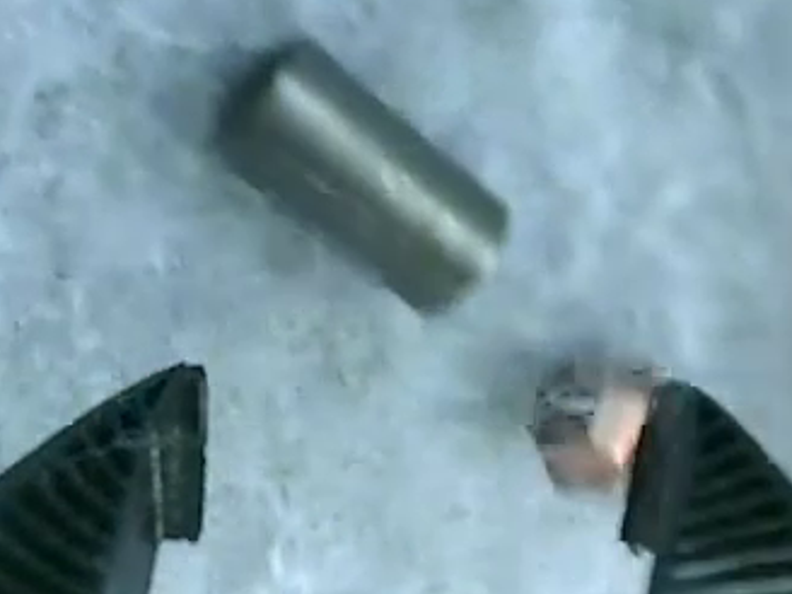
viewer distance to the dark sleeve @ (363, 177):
12.7 centimetres
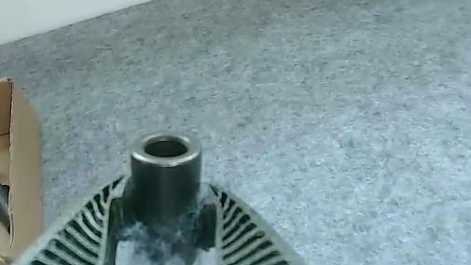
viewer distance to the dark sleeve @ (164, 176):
10.2 centimetres
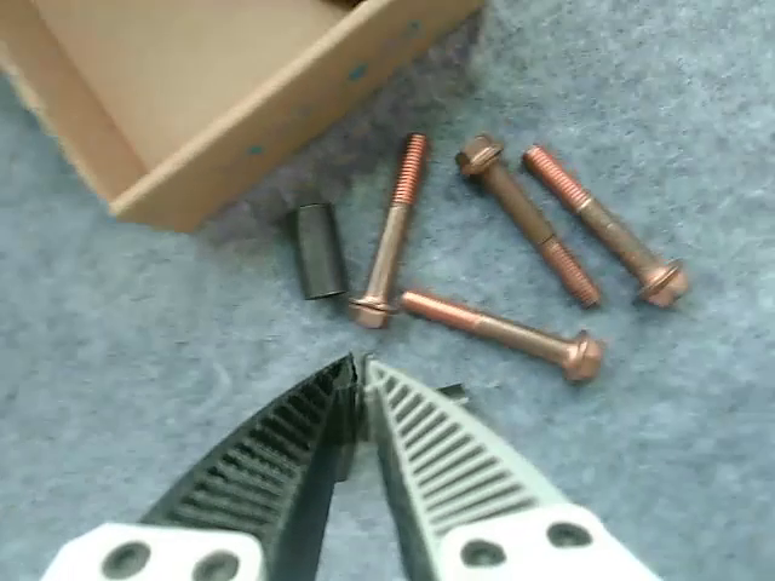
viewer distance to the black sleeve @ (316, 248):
20.2 centimetres
